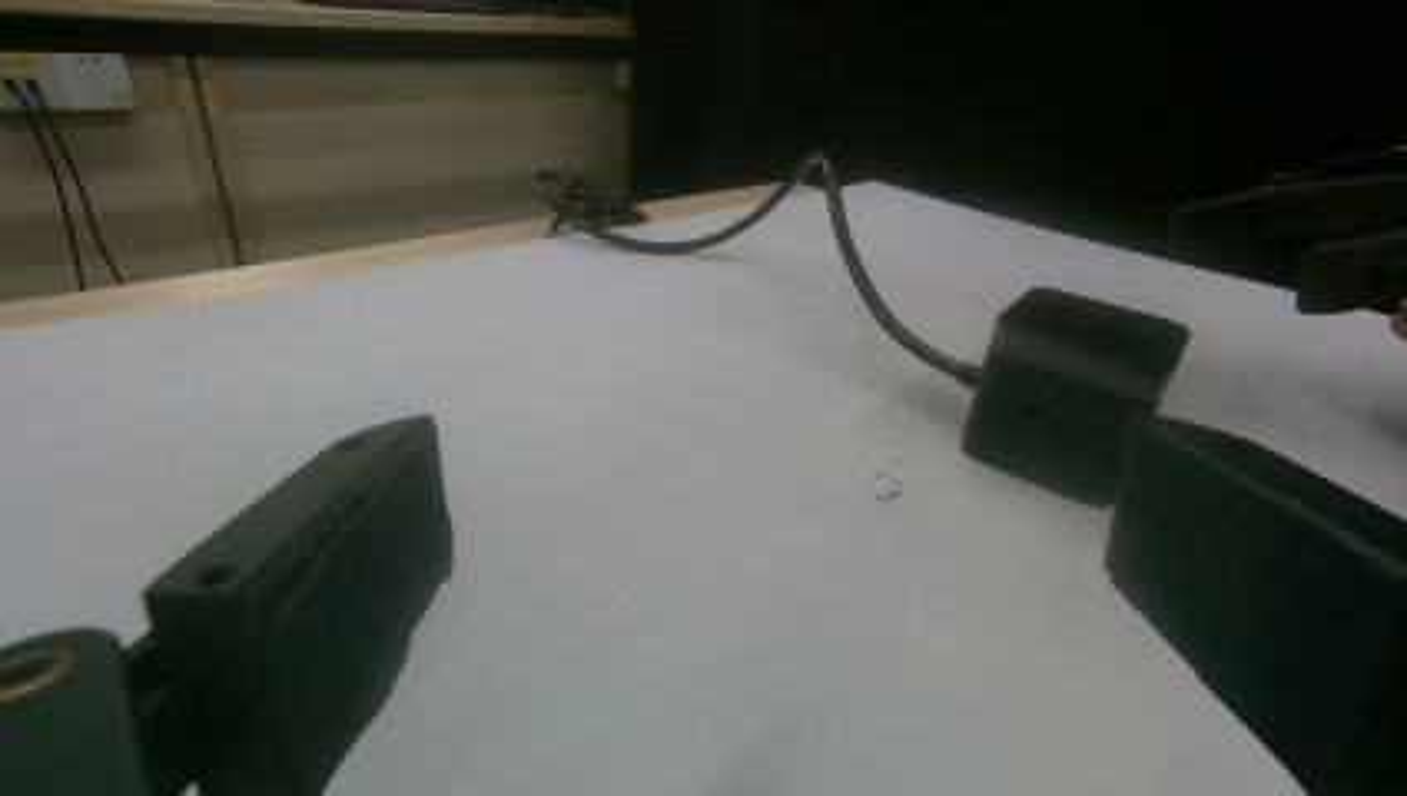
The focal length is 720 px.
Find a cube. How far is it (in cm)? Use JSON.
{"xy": [1076, 389], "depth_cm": 24.7}
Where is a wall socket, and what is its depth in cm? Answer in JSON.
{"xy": [68, 77], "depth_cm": 103.7}
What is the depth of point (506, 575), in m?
0.207
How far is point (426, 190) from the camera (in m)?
1.476
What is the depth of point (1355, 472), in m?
0.300
